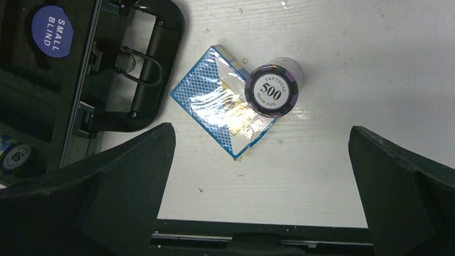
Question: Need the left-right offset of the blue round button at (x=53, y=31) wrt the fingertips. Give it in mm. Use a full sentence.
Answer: Measured left/right from the fingertips, the blue round button at (x=53, y=31) sits 196 mm to the left.

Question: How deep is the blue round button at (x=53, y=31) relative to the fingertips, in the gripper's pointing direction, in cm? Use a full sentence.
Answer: To be level with the blue round button at (x=53, y=31), the gripper must still advance 13.6 cm.

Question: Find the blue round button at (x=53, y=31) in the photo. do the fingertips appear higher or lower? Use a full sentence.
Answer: The fingertips are lower in the photo.

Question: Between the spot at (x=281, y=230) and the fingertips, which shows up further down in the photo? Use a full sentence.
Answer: In the photo, the spot at (x=281, y=230) appears further down.

